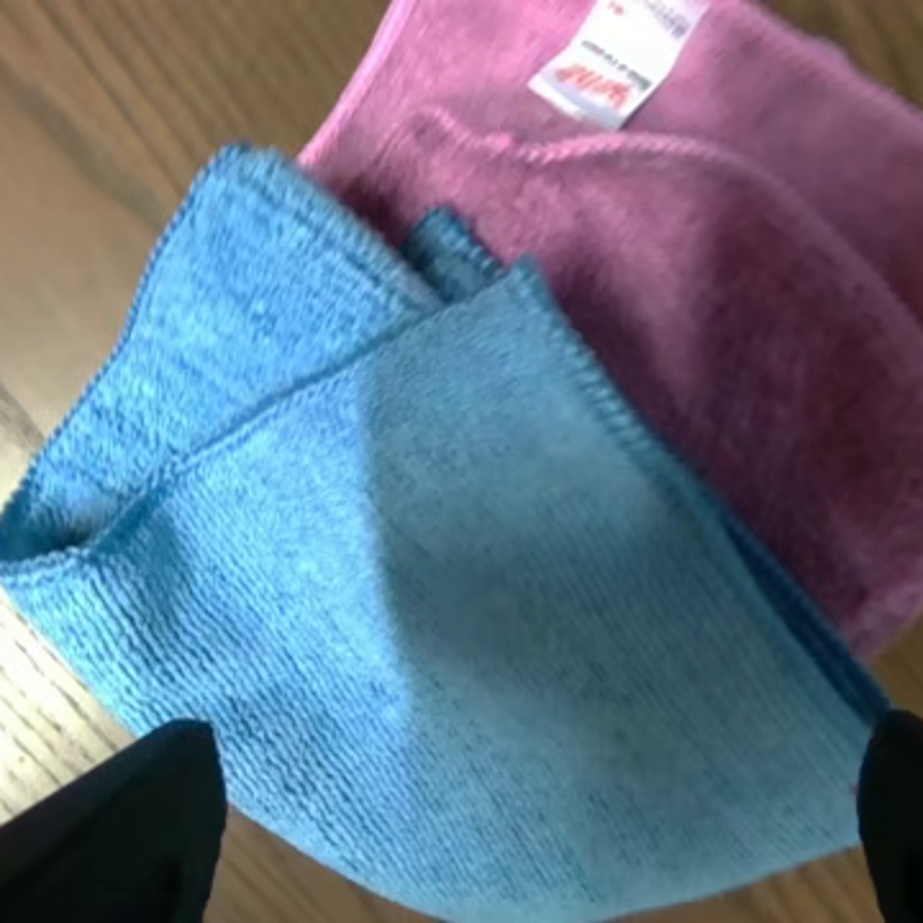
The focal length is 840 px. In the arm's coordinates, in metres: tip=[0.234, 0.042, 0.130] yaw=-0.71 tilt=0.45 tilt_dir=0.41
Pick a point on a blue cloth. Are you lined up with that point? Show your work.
Blue cloth: at (362, 549)
Going straight down, the gripper lands at: (447, 621)
Offset right in the picture ≈ -0.017 m
Offset up in the picture ≈ 0.013 m
Picture right, in the arm's axes = (cos(yaw), sin(yaw)) = (cos(-0.71), sin(-0.71)) = (0.758, -0.652)
Picture up, in the arm's axes = (-sin(yaw), cos(yaw)) = (0.652, 0.758)
Move = offset right × picture right + offset up × picture up = -0.017 × (0.758, -0.652) + 0.013 × (0.652, 0.758) = (-0.004, 0.021) m
Goal = tip + move = (0.234, 0.042) + (-0.004, 0.021) = (0.230, 0.063) m
Length of the move = √((-0.004)² + 0.021²) = 0.021 m
Lined up (within 0.02 m)? 0.021 ≥ 0.02, so no
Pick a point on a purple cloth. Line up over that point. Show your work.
Purple cloth: at (837, 296)
Going straight down, the gripper lands at: (447, 621)
Offset right in the picture ≈ 0.082 m
Offset up in the picture ≈ 0.066 m
Picture right, in the arm's axes = (cos(yaw), sin(yaw)) = (cos(-0.71), sin(-0.71)) = (0.758, -0.652)
Picture up, in the arm's axes = (-sin(yaw), cos(yaw)) = (0.652, 0.758)
Move = offset right × picture right + offset up × picture up = 0.082 × (0.758, -0.652) + 0.066 × (0.652, 0.758) = (0.105, -0.003) m
Goal = tip + move = (0.234, 0.042) + (0.105, -0.003) = (0.339, 0.039) m
Length of the move = √(0.105² + (-0.003)²) = 0.105 m
Lined up before moving (within 0.02 m)? 0.105 ≥ 0.02, so no
